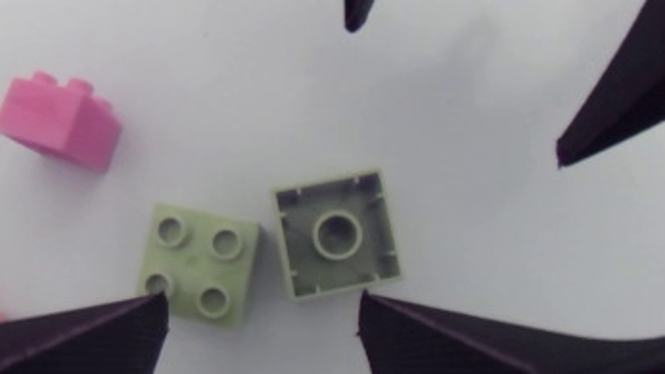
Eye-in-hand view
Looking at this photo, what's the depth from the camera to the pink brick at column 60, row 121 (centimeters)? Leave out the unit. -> 10.8
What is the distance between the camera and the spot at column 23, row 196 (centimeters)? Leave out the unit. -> 13.2
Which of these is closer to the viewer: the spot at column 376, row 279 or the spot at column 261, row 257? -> spot at column 376, row 279
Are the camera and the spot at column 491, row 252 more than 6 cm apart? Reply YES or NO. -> YES
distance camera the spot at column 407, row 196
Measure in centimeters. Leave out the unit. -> 14.2
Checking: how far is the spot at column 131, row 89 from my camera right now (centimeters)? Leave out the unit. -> 14.3
